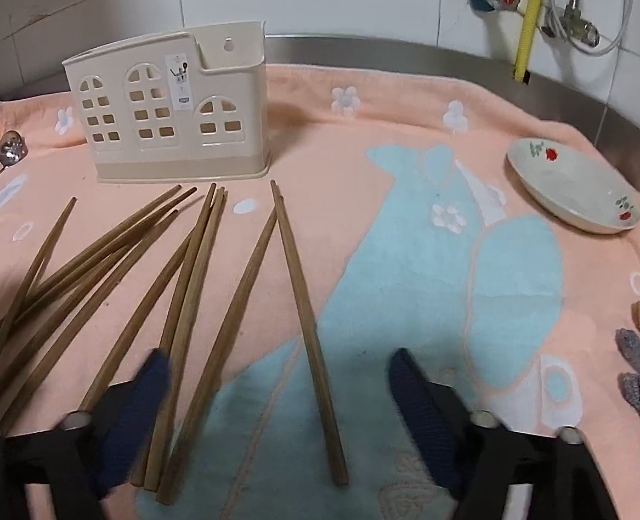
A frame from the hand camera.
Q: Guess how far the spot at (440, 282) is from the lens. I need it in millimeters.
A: 219 millimeters, roughly.
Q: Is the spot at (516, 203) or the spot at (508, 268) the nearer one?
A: It looks like the spot at (508, 268) is nearer.
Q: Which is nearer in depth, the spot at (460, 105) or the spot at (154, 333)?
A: The spot at (154, 333), it seems.
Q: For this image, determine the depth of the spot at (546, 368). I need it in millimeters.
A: Around 169 millimeters.
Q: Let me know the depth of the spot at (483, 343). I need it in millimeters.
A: About 184 millimeters from the camera.
